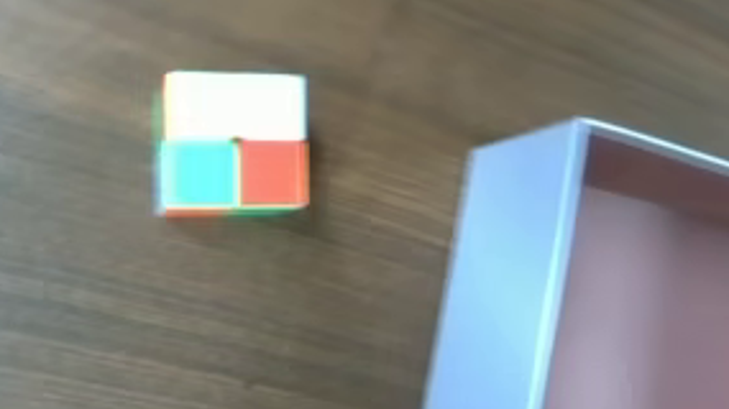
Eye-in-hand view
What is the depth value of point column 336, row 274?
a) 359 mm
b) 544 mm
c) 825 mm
a) 359 mm
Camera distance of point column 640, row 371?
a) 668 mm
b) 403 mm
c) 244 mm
b) 403 mm
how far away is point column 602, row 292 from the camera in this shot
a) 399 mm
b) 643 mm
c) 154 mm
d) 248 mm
a) 399 mm
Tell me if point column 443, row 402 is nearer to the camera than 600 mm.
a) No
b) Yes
b) Yes
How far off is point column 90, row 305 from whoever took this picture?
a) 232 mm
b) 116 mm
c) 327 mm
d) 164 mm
c) 327 mm
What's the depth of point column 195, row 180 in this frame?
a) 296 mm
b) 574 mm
a) 296 mm
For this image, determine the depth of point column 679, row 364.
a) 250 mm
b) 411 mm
b) 411 mm
